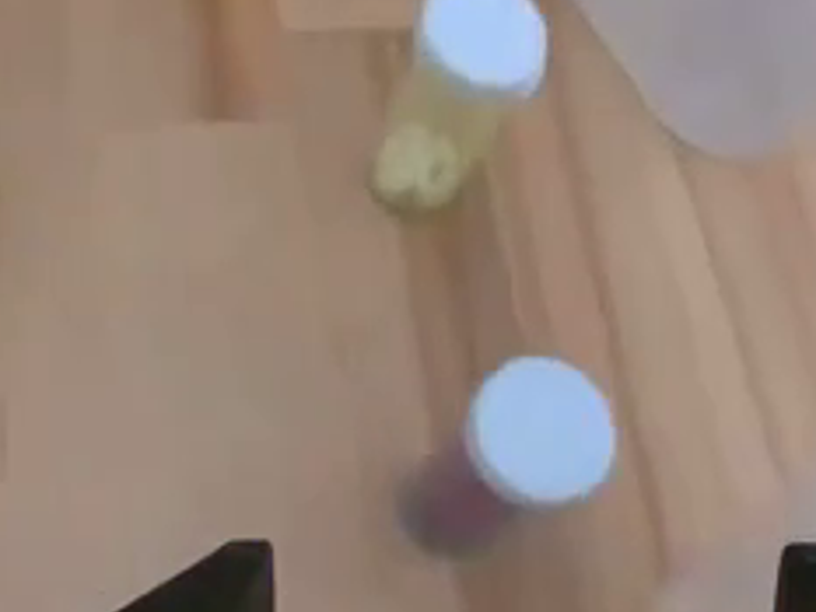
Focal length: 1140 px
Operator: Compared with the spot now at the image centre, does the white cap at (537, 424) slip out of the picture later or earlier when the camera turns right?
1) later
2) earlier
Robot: 1
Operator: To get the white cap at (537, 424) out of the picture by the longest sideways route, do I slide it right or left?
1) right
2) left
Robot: 2
